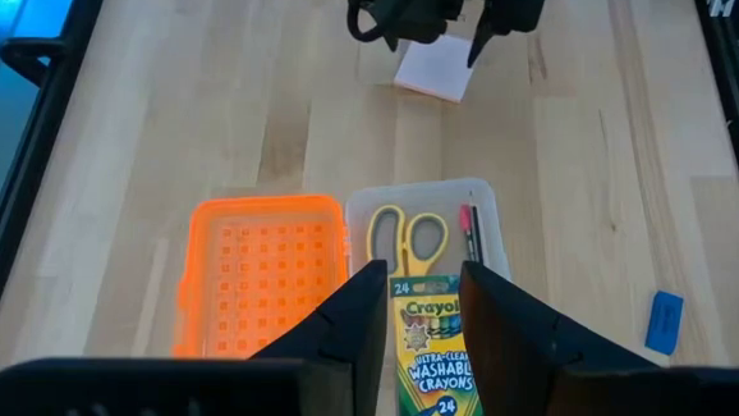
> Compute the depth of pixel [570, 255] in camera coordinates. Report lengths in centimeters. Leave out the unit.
36.6
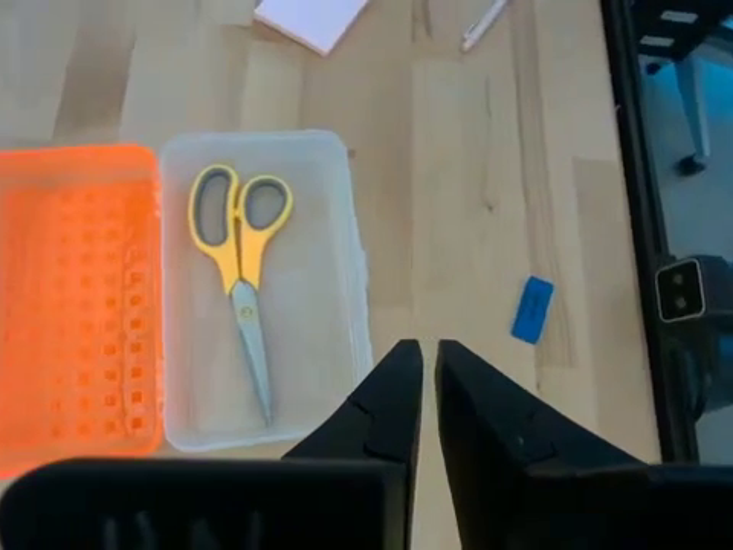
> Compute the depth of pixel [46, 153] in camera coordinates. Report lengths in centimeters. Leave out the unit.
35.6
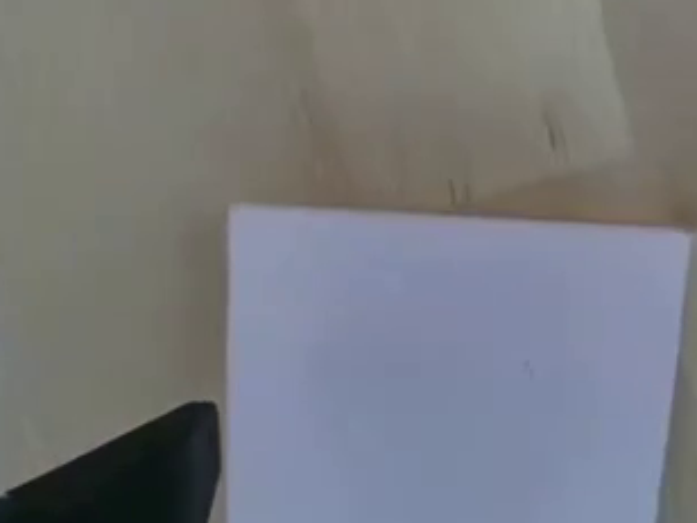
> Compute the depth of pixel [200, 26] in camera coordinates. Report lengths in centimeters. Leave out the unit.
12.6
